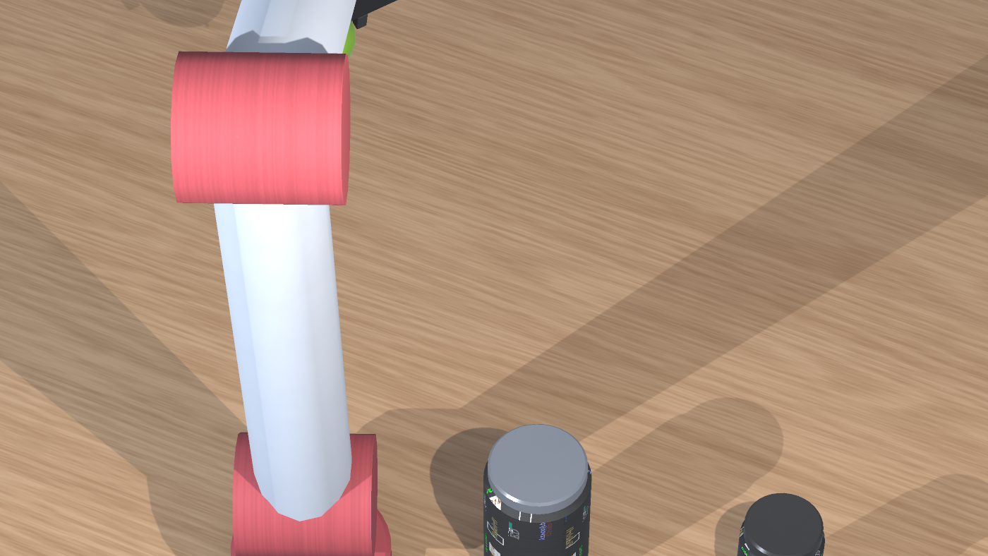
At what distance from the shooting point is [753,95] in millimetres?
2863

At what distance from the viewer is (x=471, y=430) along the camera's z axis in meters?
2.625

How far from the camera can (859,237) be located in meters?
2.757

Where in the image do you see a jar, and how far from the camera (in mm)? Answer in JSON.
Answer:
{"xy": [536, 494], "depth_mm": 2402}

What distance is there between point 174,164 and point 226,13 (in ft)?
3.230

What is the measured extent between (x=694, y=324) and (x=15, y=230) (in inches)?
24.35

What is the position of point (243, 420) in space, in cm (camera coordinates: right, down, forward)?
(-21.6, 12.3, 263.1)

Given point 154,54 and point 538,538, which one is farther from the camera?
point 154,54

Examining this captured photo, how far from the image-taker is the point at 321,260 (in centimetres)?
210.7

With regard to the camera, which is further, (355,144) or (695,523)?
(355,144)

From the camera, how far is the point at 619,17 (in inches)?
115.16

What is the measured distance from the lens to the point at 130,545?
255.1 centimetres

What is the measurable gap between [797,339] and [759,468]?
144 mm

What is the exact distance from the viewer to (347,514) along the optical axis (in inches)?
94.67

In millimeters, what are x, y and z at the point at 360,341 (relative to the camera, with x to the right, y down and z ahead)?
(-117, 56, 2684)

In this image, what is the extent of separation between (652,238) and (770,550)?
445 mm

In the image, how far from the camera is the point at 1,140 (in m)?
2.828

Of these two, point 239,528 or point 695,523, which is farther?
point 695,523
